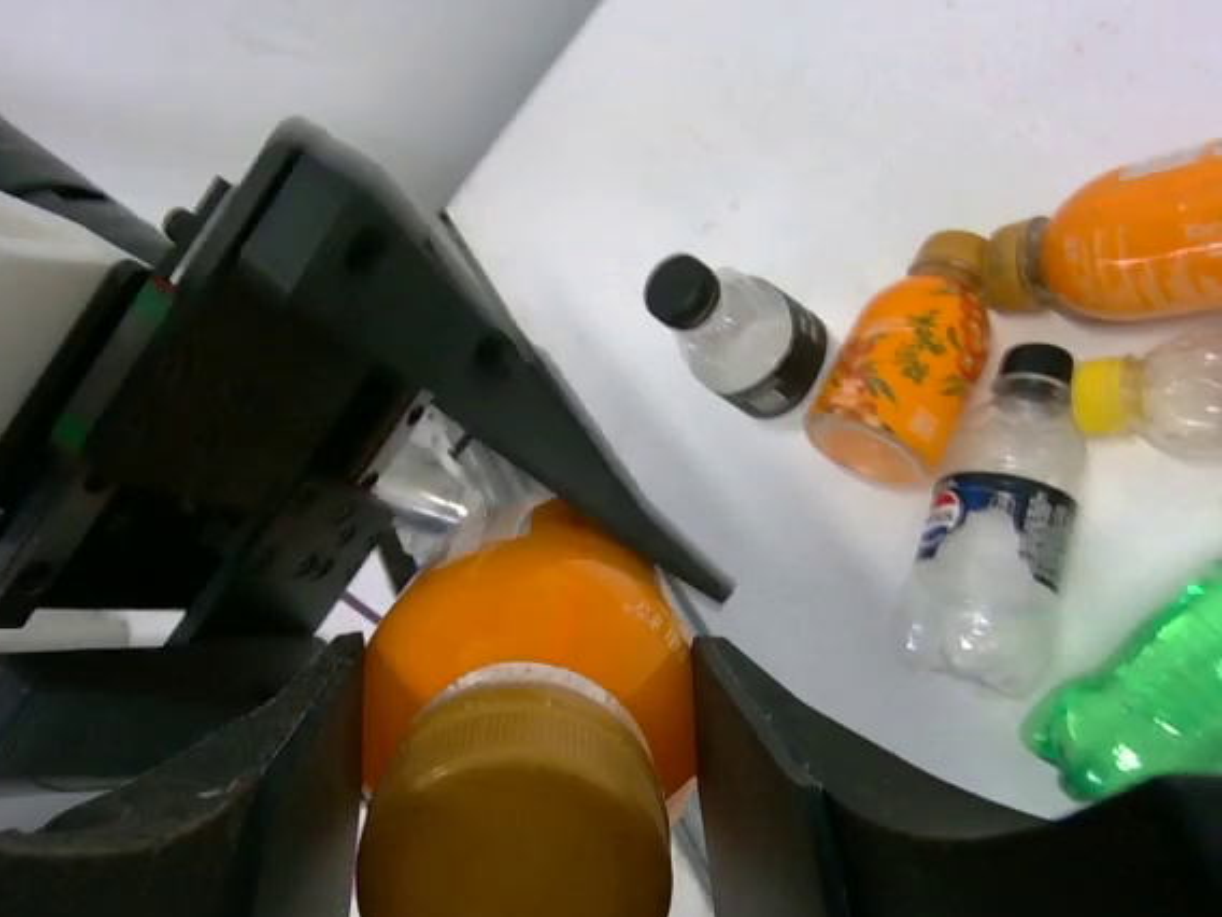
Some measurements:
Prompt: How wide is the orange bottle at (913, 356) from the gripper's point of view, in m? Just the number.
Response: 0.059

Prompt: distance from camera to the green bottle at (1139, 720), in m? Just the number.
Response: 0.307

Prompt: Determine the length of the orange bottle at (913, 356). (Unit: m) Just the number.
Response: 0.124

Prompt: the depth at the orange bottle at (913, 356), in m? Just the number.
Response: 0.374

